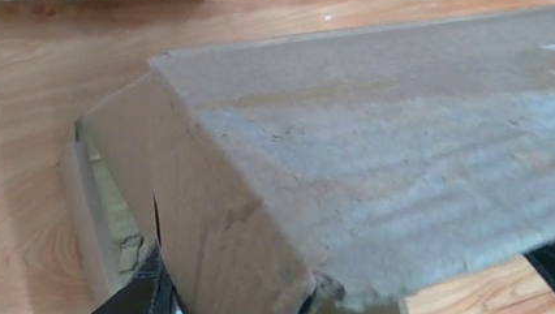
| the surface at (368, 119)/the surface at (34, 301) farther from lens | the surface at (34, 301) |
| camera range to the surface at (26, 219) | 22 centimeters |
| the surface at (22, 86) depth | 23 centimeters |
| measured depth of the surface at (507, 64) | 11 centimeters |
